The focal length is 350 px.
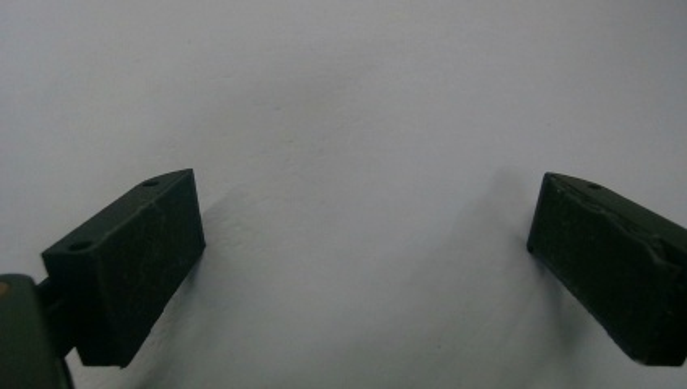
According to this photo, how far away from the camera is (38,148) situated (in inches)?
4.27

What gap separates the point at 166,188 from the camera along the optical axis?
0.246 feet

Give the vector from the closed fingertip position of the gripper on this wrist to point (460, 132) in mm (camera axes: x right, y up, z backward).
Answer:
(29, 23, -4)

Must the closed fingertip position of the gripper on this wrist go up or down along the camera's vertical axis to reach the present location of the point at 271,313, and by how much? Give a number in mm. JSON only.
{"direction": "down", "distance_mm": 29}

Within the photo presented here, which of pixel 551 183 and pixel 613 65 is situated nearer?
pixel 551 183

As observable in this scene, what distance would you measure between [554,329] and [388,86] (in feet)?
0.291

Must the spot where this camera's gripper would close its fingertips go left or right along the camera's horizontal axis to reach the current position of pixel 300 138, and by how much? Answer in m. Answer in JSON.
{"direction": "left", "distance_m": 0.024}

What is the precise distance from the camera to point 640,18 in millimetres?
140

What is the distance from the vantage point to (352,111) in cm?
11.7

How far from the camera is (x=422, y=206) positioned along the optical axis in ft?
0.343

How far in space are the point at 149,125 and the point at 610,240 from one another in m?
0.126

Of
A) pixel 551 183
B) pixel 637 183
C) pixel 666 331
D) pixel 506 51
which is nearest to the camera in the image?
pixel 666 331

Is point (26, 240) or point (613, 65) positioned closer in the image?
point (26, 240)

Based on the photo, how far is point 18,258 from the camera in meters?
0.095

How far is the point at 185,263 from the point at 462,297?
0.231 ft

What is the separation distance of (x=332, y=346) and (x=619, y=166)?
0.106 metres

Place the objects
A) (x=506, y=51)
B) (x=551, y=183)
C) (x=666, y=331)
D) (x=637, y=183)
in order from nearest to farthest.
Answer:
(x=666, y=331)
(x=551, y=183)
(x=637, y=183)
(x=506, y=51)

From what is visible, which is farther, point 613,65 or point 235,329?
point 613,65

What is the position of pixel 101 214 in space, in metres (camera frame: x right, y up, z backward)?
(-0.046, -0.004, -0.066)

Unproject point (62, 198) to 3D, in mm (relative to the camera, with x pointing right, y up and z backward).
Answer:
(-82, -1, -102)

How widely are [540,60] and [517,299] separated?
8.9 cm

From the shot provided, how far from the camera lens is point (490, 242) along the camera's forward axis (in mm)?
101

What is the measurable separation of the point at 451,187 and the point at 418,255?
0.024 m

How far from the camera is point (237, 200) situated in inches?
4.07

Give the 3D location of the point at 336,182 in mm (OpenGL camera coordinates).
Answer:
(-2, 4, -107)

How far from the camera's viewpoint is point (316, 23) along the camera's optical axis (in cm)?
13.3

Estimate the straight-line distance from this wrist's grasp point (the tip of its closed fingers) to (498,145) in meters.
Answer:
0.044
